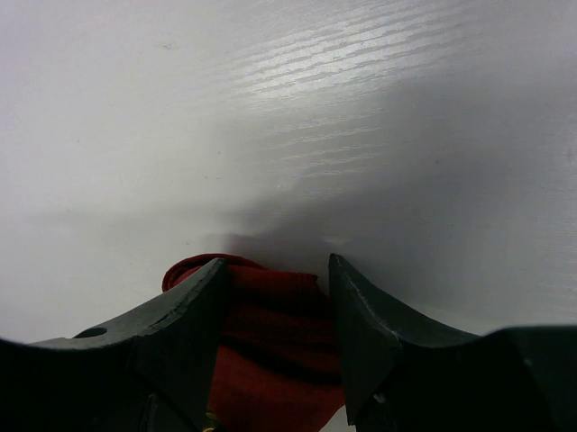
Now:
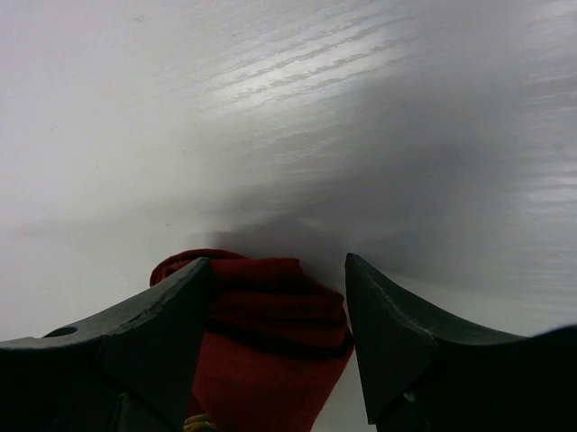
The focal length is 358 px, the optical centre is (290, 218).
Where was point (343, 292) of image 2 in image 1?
hidden
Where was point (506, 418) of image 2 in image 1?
on the gripper
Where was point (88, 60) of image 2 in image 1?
[115, 79]
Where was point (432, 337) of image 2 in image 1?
on the gripper
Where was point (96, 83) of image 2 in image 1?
[122, 101]
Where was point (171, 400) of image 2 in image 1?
on the gripper
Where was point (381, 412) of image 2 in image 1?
on the gripper
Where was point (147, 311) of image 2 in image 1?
on the gripper
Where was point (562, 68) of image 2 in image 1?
out of view
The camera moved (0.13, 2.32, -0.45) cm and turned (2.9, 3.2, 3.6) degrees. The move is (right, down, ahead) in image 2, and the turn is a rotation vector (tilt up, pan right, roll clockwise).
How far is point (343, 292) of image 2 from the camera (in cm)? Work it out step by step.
Same point in image 1: hidden, so can't triangulate
Estimated depth ≈ 16.7 cm
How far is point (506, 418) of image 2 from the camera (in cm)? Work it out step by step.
Same point in image 1: it moves with the camera, so can't triangulate
Estimated depth ≈ 4.7 cm
